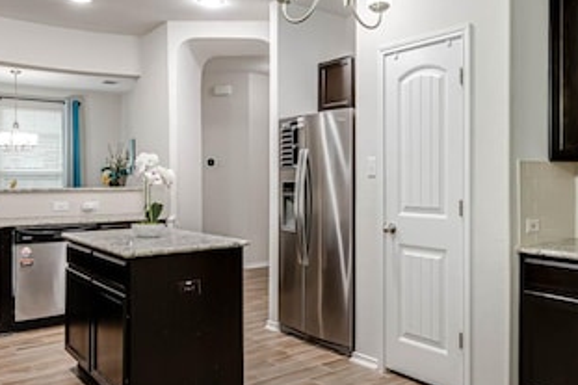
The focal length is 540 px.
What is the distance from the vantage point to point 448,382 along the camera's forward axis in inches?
123

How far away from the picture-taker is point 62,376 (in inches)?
152

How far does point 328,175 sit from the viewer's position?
13.5ft

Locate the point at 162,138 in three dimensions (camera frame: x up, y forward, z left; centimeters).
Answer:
(55, 561, 122)

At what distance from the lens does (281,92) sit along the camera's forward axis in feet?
15.3

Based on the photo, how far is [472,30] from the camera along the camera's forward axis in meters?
2.94

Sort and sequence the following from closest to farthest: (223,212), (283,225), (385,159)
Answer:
(385,159) → (283,225) → (223,212)

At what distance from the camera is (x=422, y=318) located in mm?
3303

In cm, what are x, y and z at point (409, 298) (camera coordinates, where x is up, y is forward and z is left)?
(-67, 340, -78)

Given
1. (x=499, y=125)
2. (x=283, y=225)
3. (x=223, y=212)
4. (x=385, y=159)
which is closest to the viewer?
(x=499, y=125)

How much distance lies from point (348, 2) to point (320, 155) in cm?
231

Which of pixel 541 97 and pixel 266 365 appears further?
pixel 266 365

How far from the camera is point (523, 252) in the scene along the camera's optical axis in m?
2.80

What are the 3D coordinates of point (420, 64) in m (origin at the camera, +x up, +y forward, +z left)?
(0.80, 3.25, -0.83)

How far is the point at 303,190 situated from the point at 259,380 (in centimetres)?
146

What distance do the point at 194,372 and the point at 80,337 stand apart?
3.26 ft

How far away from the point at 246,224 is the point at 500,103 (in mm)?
5364

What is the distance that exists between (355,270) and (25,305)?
2956 millimetres

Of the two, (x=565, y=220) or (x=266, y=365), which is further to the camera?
(x=266, y=365)

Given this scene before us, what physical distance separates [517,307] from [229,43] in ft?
13.0

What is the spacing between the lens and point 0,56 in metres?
5.47

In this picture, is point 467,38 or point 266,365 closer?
point 467,38

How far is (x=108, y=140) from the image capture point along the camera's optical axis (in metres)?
8.65
